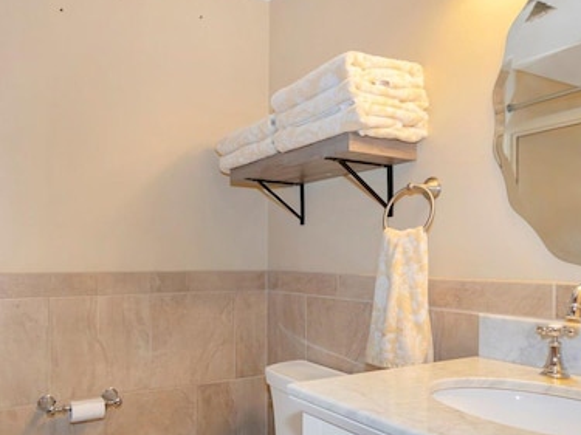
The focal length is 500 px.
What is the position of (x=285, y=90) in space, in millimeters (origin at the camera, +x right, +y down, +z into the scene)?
(-21, -368, 1513)

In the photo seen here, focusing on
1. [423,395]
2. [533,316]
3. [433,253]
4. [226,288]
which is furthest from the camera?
[226,288]

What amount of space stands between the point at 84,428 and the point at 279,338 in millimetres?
803

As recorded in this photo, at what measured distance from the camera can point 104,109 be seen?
1764 mm

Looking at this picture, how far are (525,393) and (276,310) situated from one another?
1.13m

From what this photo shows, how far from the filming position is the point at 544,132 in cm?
123

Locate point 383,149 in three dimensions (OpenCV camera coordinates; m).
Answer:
(0.25, -0.18, 1.42)

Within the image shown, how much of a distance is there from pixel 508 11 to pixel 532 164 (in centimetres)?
38

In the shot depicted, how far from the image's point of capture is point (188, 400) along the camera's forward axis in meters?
1.83

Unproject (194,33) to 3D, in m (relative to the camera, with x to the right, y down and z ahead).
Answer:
(-0.39, -0.72, 2.01)

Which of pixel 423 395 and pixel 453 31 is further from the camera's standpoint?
pixel 453 31

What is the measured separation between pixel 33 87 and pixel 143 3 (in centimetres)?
54

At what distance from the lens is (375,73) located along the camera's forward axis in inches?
54.2

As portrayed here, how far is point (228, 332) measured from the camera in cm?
196

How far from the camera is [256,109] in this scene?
7.07 feet

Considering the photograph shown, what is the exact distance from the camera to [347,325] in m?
1.69

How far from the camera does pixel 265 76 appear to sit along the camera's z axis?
7.19 ft

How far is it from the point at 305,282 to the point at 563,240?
0.92 metres

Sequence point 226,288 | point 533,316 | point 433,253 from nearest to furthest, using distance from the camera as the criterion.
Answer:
point 533,316 < point 433,253 < point 226,288

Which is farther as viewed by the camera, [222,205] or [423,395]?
[222,205]

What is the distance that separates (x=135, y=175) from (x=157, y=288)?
43 cm

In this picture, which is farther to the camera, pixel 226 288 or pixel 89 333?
pixel 226 288

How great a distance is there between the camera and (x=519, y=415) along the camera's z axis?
102cm
